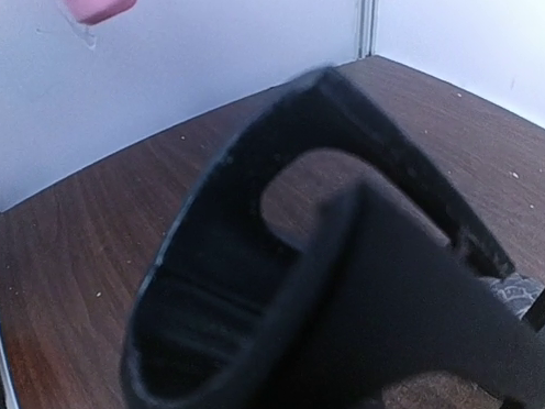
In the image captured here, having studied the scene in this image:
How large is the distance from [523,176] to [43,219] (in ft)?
1.806

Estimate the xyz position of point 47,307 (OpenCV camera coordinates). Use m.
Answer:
(-0.196, 0.085, 0.275)

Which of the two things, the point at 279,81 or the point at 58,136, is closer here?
the point at 58,136

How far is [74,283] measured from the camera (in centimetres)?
29.3

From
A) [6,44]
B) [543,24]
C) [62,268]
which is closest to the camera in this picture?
[62,268]

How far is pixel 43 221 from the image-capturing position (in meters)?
0.358

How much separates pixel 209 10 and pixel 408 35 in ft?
1.222

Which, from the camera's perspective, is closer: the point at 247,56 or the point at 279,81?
the point at 247,56

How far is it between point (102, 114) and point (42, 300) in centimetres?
28.1

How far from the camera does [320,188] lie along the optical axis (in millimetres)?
367

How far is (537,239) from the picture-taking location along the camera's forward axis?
29.6 centimetres

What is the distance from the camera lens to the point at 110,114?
47.6 centimetres

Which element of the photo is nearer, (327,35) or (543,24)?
(543,24)

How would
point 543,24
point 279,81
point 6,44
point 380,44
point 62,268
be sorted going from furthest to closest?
1. point 380,44
2. point 279,81
3. point 543,24
4. point 6,44
5. point 62,268

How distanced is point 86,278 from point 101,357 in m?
0.083

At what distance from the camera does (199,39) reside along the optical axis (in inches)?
19.79

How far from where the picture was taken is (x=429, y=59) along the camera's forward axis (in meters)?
0.614

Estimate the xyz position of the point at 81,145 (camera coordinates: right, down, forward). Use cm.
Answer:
(-26.5, -8.3, 46.9)

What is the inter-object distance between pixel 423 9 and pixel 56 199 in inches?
25.49

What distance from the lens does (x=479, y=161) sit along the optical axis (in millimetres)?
394

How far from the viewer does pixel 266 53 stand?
0.586 meters

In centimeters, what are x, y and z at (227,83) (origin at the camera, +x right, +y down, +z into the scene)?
(-7.2, -19.3, 57.1)

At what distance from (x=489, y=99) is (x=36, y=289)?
0.690 m
